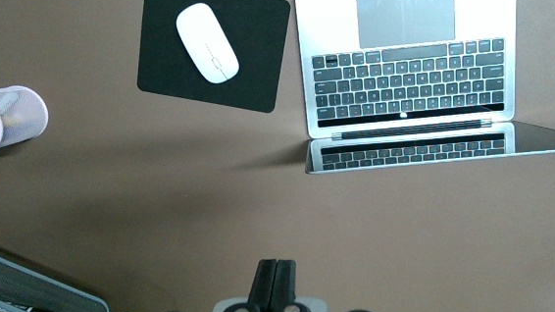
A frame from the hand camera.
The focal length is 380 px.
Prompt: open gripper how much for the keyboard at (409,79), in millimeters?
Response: 94 mm

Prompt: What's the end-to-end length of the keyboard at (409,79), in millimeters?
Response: 272 mm

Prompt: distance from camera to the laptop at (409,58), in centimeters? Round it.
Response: 54 cm

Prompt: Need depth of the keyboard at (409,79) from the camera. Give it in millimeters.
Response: 545 mm

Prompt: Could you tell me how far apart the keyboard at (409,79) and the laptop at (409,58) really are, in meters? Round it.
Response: 0.03 m

